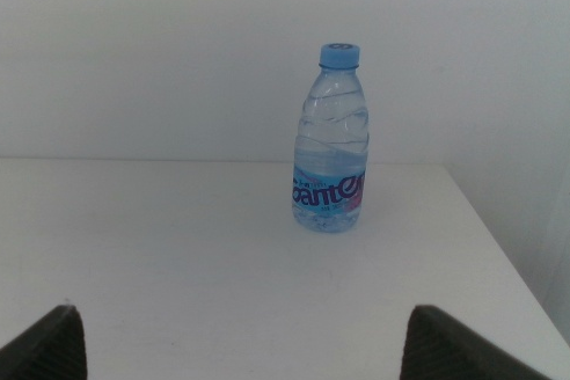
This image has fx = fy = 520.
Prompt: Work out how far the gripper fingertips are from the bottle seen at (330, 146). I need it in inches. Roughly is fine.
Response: 14 in.

